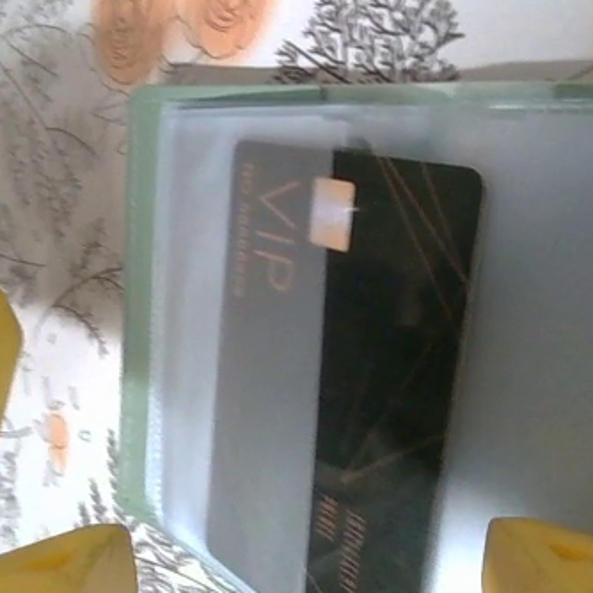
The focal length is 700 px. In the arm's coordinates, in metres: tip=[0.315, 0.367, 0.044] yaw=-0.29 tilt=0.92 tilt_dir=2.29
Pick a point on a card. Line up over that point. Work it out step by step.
Card: pixel (350, 263)
Spot straight below the gripper: (427, 509)
Error right in the image ≈ -0.014 m
Error up in the image ≈ 0.041 m
Image right, in the arm's axes = (cos(yaw), sin(yaw)) = (cos(-0.29), sin(-0.29)) = (0.958, -0.286)
Image up, in the arm's axes = (-sin(yaw), cos(yaw)) = (0.286, 0.958)
Move = error right × image right + error up × image up = -0.014 × (0.958, -0.286) + 0.041 × (0.286, 0.958) = (-0.002, 0.043) m
Target = tip + move = (0.315, 0.367) + (-0.002, 0.043) = (0.313, 0.410) m
Distance to move = √((-0.002)² + 0.043²) = 0.043 m
Lined up before the move (within 0.02 m)? 0.043 ≥ 0.02, so no
